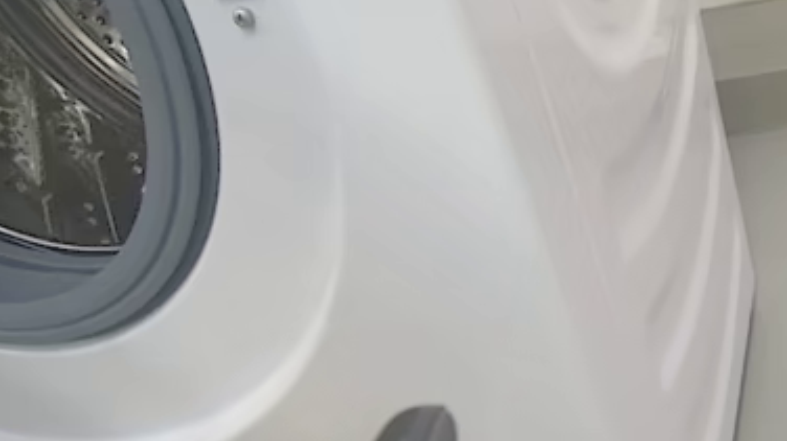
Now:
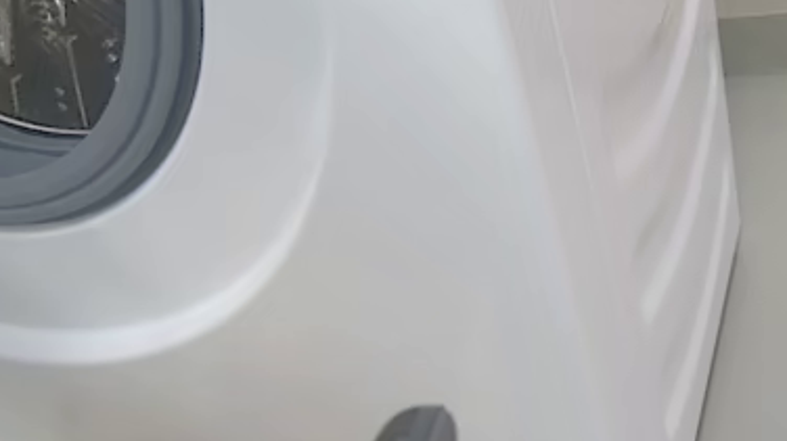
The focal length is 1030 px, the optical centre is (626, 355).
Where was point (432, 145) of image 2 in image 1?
[442, 243]
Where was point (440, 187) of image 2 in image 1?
[452, 281]
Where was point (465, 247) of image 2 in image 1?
[481, 336]
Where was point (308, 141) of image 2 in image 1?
[325, 246]
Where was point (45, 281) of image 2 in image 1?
[83, 394]
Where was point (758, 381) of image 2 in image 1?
[784, 436]
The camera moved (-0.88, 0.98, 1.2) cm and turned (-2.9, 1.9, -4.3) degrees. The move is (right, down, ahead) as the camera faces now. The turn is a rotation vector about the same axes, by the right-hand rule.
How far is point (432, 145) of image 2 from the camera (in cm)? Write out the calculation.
Match in image 1: (442, 243)
Lens distortion: small
With the camera's turn undone = (442, 243) rotated by (2.9, -1.9, 4.3) degrees = (416, 174)
Disparity in y = 174 − 145 = 29 px
Pixels from centre = 174 − 355 = -181 px
Depth = (focal length × move down − pixels from centre × move ahead) ÷ disparity = (1030 × 0.98 − (-181) × 1.2) ÷ 29 = (1009.4 − (-217.2)) ÷ 29 = 1226.6 ÷ 29 = 42.3 cm
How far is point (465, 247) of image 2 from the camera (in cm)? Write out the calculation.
Match in image 1: (481, 336)
Lens distortion: small
With the camera's turn undone = (481, 336) rotated by (2.9, -1.9, 4.3) degrees = (449, 271)
Disparity in y = 271 − 247 = 24 px
Pixels from centre = 271 − 355 = -84 px
Depth = (focal length × move down − pixels from centre × move ahead) ÷ disparity = (1030 × 0.98 − (-84) × 1.2) ÷ 24 = (1009.4 − (-100.8)) ÷ 24 = 1110.2 ÷ 24 = 46.3 cm
